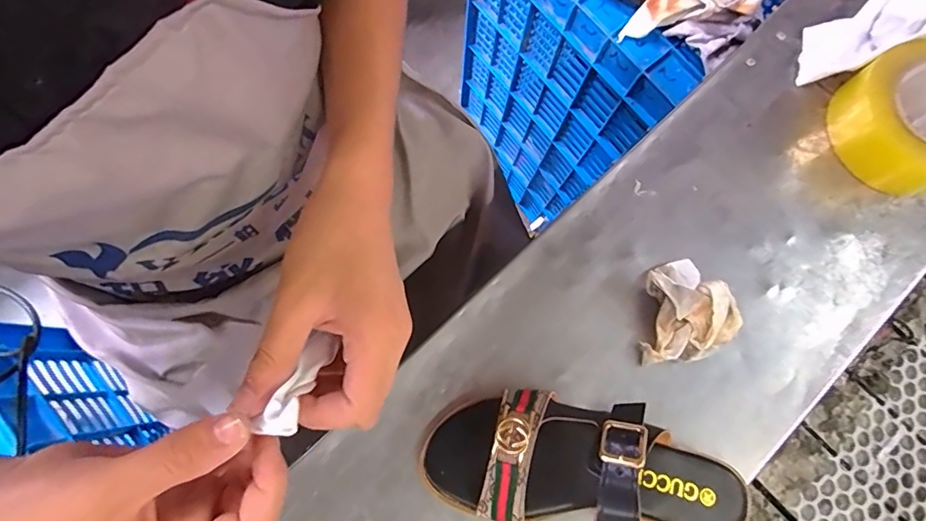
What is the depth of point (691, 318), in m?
0.355
